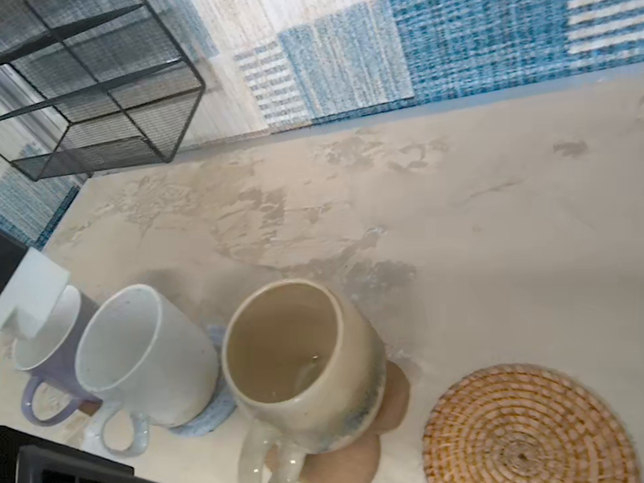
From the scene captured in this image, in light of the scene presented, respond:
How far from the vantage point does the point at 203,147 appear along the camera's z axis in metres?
0.670

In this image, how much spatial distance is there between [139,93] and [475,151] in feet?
1.498

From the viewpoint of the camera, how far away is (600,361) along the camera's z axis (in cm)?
30.1

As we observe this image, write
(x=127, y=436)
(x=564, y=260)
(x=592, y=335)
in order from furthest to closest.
(x=127, y=436), (x=564, y=260), (x=592, y=335)

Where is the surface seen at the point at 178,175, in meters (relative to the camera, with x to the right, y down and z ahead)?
(-0.216, -0.091, 0.648)

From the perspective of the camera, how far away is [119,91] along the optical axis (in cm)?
63.2

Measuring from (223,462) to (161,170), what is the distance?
1.511 ft

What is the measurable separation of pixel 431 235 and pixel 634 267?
13.4 centimetres

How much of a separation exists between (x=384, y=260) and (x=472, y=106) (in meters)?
0.181

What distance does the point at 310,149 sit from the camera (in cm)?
54.9

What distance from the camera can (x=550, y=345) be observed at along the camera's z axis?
1.038 ft

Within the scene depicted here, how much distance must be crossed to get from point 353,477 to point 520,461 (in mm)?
101

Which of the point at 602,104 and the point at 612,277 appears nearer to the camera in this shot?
the point at 612,277

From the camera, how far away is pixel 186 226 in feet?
1.845

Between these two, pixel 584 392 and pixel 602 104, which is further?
pixel 602 104

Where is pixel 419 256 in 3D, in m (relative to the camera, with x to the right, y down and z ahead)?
(0.077, 0.013, 0.397)

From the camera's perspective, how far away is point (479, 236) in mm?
386

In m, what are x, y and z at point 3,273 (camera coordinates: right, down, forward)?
(-0.124, 0.011, 0.157)

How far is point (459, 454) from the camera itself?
11.46 inches

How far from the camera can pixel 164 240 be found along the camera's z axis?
0.563 meters

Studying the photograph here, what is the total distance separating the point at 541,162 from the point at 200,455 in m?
0.363

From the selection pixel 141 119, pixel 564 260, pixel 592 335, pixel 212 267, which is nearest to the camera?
pixel 592 335

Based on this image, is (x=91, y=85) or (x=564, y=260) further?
(x=91, y=85)
